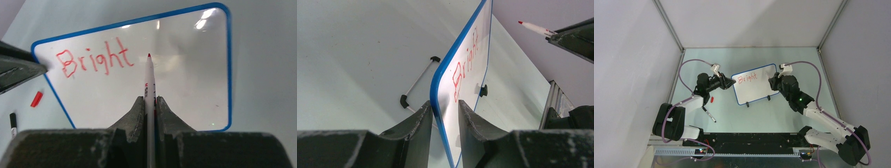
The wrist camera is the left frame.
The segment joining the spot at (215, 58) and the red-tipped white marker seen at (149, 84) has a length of 12 centimetres.
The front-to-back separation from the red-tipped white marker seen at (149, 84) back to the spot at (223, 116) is 12 centimetres.
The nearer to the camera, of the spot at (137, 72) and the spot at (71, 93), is the spot at (137, 72).
